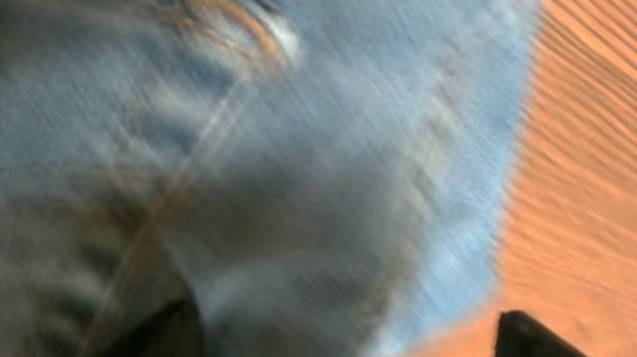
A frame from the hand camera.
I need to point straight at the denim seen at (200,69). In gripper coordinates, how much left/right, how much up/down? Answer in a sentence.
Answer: The sideways and vertical offset from the gripper's axis to the denim seen at (200,69) is 0.033m left and 0.041m up.
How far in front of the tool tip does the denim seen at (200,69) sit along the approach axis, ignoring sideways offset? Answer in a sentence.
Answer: Along the gripper's pointing direction, the denim seen at (200,69) lies ahead of the fingertips by 0.038m.
